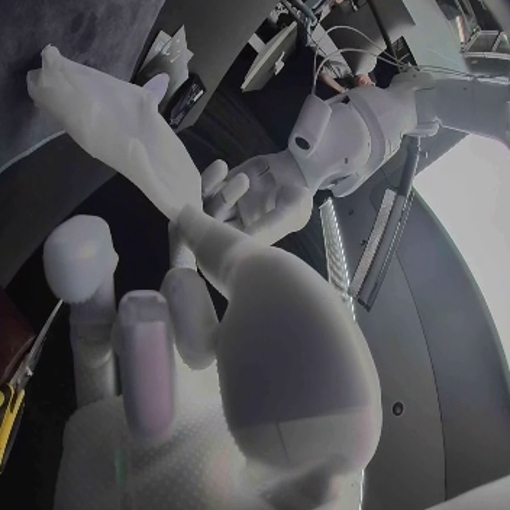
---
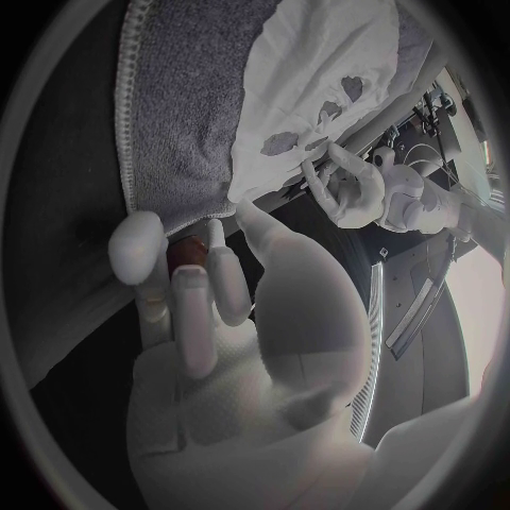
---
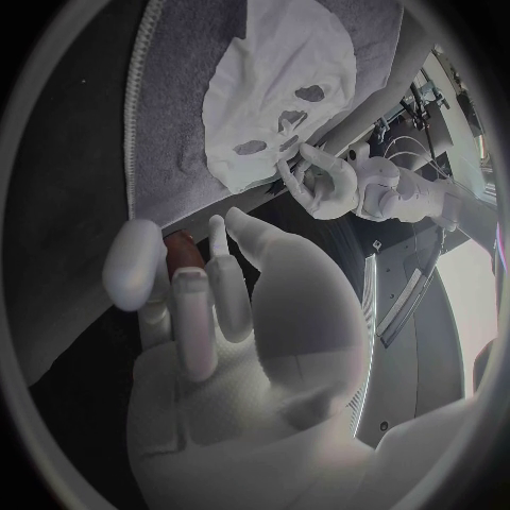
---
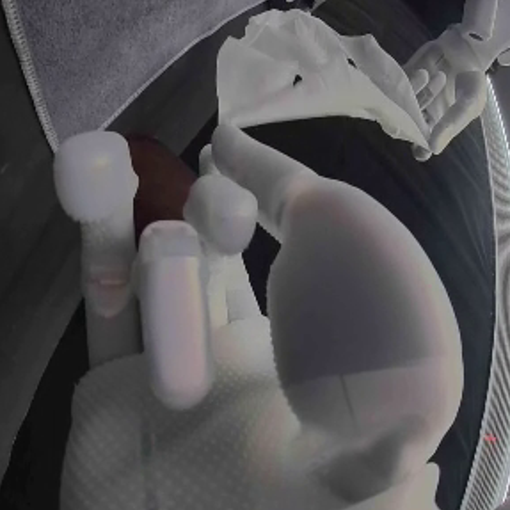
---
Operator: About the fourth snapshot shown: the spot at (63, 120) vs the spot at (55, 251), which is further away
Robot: spot at (55, 251)
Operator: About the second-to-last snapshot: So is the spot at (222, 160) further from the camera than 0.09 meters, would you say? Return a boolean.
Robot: true
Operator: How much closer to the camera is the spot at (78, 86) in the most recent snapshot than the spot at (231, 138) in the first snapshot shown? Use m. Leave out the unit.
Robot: 1.71
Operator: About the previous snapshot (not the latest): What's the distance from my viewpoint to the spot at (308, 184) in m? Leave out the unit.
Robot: 0.27
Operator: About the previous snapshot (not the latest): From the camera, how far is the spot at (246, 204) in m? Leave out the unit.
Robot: 0.35
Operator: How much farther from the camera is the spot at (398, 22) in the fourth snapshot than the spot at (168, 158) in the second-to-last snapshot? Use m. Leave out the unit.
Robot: 1.29
